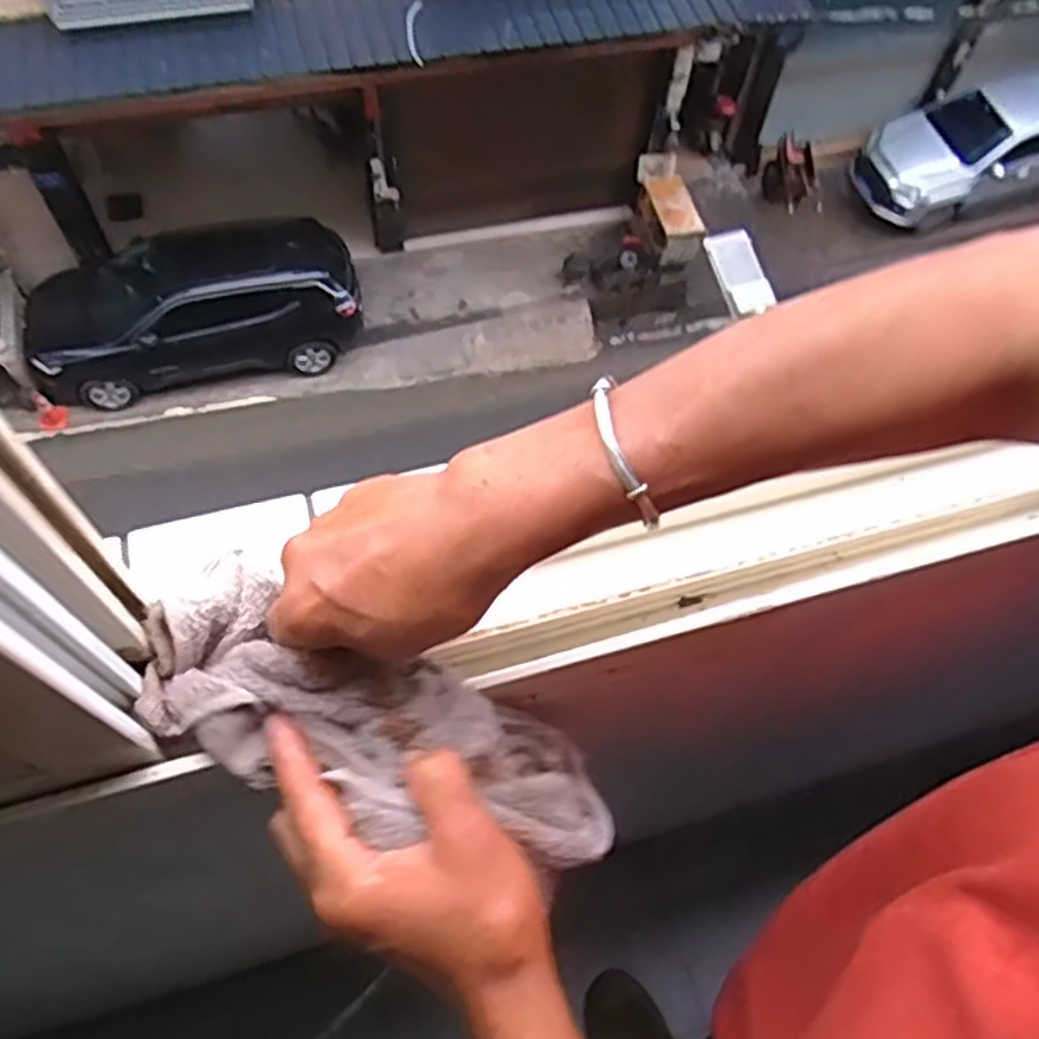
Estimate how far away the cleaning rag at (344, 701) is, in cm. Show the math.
Opposite edges: (154, 602), (603, 858)
Physical span ≈ 24.1 cm
Span in the image = sqrt((603 - 154)^2 + (858 - 602)^2) = 517 px
Focal length ≈ 830 px
Distance = focal length * physical span / span in the image = 830 * 24.1 / 517 = 38.7 cm
